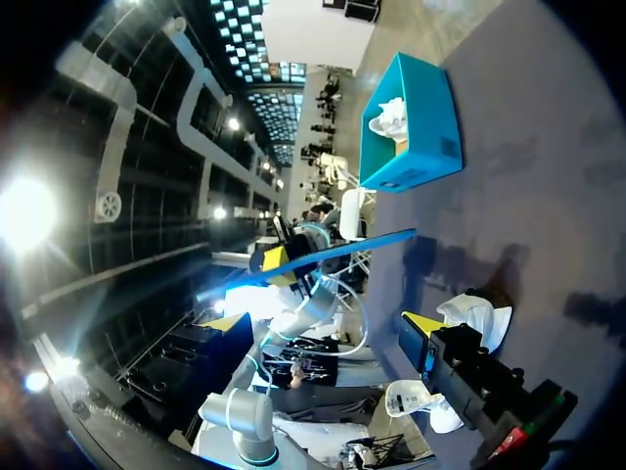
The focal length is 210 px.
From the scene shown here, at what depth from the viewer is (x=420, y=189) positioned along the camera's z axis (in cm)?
53.5

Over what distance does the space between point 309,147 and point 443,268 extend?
702.1cm

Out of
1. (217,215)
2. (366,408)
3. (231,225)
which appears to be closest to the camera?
(366,408)

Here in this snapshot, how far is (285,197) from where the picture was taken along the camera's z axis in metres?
7.054

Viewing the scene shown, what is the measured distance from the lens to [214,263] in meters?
5.976

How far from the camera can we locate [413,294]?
0.540 metres

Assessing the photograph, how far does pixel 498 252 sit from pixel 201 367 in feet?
1.282

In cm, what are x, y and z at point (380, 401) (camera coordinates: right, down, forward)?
(69.8, 211.6, 203.3)

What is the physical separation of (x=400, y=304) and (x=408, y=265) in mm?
130

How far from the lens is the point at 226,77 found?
4524mm

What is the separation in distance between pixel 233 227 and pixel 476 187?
732.4 centimetres

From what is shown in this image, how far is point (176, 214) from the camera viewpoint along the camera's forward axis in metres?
4.266

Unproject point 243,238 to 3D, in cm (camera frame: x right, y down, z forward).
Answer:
(-292.3, -8.5, 678.3)

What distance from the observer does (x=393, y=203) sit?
728 millimetres

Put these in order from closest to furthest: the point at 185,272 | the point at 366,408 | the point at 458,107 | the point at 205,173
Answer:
1. the point at 458,107
2. the point at 366,408
3. the point at 185,272
4. the point at 205,173

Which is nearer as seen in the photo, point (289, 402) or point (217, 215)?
point (289, 402)

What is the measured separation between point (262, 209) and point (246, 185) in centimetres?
108.5

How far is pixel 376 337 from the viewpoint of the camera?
778mm

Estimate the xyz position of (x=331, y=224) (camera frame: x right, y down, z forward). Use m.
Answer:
(0.079, -0.300, 3.831)

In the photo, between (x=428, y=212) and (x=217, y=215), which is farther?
(x=217, y=215)

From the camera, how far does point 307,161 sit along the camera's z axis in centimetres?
665.8

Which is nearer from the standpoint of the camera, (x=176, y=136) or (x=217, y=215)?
(x=176, y=136)

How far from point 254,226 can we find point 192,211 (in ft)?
8.110
